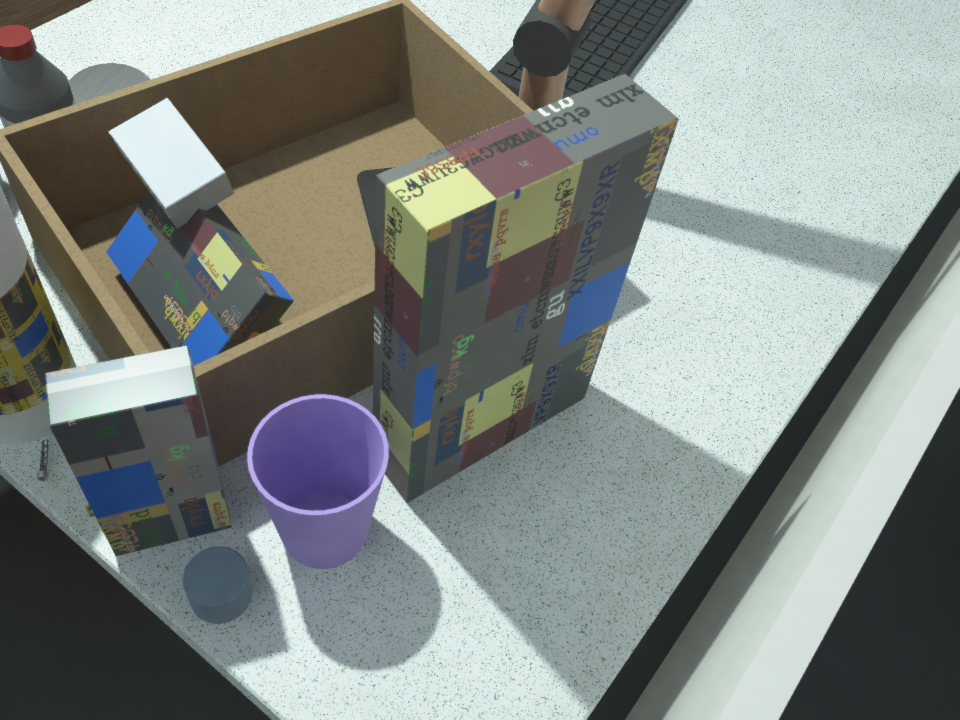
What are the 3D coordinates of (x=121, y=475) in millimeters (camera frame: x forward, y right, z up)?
(585, -226, -73)

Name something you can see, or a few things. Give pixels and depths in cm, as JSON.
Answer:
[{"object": "cylinder", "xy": [217, 585], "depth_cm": 62.3}]

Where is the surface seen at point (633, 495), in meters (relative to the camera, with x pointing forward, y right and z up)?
(0.735, 0.122, -0.108)

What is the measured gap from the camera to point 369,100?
0.962 metres

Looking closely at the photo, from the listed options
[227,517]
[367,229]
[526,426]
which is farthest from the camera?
[367,229]

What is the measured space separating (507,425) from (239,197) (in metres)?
0.361

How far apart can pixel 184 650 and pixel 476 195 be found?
3.336ft

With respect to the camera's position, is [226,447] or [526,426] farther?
[526,426]

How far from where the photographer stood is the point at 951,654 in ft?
4.573

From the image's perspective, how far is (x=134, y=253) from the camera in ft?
2.546

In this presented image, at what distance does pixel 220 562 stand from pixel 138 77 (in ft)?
1.757

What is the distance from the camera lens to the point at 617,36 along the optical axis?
107.8cm

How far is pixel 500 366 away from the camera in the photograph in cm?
64.0

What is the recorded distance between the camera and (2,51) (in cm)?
74.1

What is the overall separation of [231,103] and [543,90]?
287mm

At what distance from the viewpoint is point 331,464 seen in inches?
26.77

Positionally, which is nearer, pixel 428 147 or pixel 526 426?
pixel 526 426

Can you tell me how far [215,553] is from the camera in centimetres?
63.6
